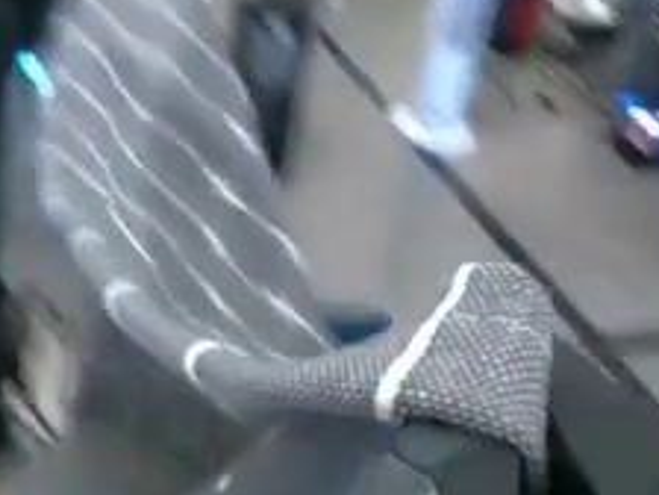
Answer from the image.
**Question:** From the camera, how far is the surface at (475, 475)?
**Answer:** around 7 centimetres

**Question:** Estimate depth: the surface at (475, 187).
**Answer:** around 320 centimetres

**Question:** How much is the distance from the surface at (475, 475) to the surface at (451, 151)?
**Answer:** around 338 centimetres

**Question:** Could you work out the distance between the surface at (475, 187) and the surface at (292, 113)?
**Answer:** around 68 centimetres

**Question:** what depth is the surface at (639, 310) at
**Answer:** around 268 centimetres

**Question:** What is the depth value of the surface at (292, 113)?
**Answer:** around 299 centimetres

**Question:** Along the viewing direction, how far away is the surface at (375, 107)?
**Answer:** around 363 centimetres

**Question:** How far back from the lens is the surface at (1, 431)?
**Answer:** around 80 centimetres

